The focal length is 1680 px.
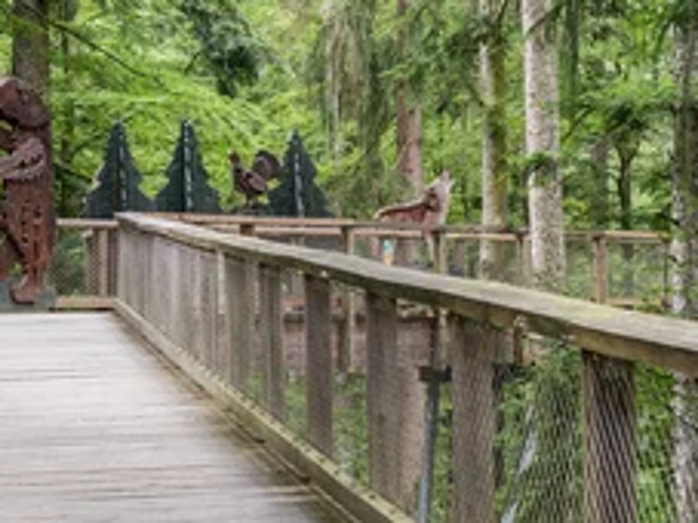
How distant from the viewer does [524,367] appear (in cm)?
671

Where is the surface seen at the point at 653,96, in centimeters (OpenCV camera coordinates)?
(283, -153, 1597)

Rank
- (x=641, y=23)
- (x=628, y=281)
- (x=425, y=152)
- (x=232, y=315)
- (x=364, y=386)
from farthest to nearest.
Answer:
1. (x=425, y=152)
2. (x=628, y=281)
3. (x=641, y=23)
4. (x=232, y=315)
5. (x=364, y=386)

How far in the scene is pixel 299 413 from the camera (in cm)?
928

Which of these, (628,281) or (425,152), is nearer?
(628,281)

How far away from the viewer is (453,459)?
604 centimetres

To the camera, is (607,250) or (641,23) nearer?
(641,23)

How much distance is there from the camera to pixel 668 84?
17.7m

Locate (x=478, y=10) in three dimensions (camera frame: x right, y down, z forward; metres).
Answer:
(1.74, -3.39, 23.08)

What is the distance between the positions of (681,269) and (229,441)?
4.74 metres

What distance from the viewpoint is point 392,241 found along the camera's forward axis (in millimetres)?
19153

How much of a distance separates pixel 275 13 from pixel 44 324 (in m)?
19.4

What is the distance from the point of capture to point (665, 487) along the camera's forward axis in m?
5.28

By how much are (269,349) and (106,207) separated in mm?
12287

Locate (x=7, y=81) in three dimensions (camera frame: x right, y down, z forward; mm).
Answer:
(-3719, -1962, 18255)

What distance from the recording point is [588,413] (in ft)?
16.0

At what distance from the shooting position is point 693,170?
44.9 feet

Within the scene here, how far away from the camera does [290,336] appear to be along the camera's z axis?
10002 mm

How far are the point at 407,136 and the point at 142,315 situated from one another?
1297 centimetres

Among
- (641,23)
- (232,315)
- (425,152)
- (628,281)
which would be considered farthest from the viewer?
(425,152)

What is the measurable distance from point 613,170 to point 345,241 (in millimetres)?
18396

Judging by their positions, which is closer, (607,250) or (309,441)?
(309,441)

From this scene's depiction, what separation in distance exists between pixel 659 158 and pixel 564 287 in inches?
640
